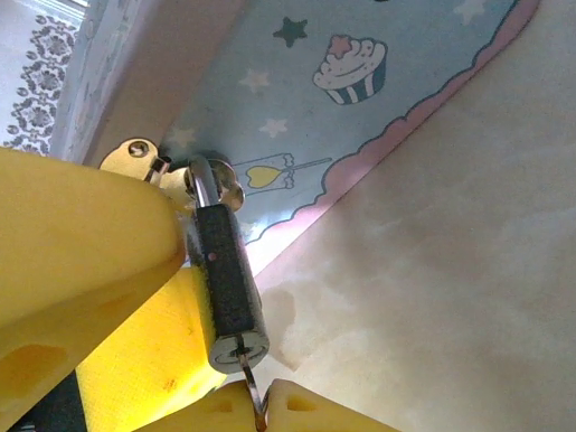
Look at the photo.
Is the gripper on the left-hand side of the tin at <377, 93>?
Yes
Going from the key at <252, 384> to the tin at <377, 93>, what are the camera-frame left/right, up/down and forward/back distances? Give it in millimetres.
Right: 29mm, up: 63mm, forward: 15mm
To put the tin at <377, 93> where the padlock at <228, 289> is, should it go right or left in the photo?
Left
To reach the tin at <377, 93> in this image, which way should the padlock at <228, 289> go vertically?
Up
